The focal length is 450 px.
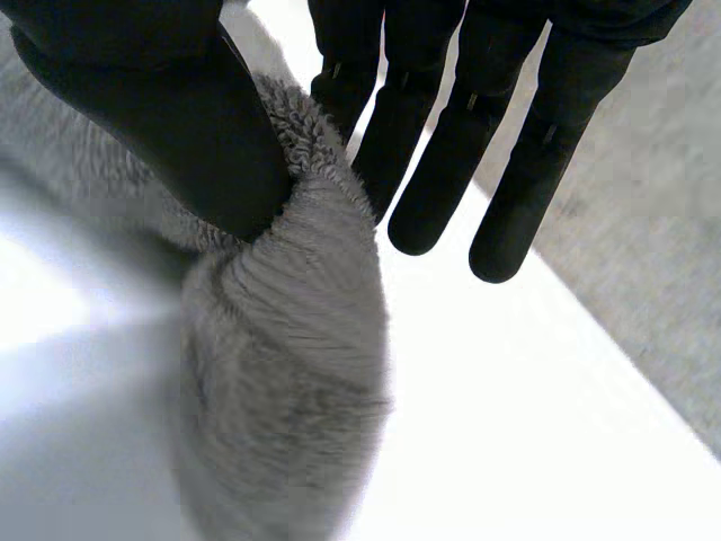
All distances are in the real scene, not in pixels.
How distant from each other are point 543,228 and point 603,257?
80 mm

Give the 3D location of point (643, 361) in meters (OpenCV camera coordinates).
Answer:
(0.350, 0.115, 0.537)

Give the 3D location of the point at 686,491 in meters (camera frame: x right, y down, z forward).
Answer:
(0.286, 0.195, 0.381)

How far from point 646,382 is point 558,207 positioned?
228mm

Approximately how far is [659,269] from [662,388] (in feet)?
0.472

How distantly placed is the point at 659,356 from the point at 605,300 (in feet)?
0.285

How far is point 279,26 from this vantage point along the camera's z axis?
50.0 cm

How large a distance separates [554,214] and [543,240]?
0.119ft

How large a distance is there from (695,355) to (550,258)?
19.2cm

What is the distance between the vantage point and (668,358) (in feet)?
1.707

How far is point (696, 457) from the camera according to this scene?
0.444 metres

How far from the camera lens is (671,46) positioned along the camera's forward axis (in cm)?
47.2

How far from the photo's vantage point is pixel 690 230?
1.600 feet

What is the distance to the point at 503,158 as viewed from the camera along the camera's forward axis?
0.590 metres

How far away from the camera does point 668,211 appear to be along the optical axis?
1.630 ft

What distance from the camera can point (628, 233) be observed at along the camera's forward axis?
527mm

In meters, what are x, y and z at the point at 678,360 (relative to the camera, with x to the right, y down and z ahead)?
(0.378, 0.109, 0.515)

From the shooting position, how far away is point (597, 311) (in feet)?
1.843
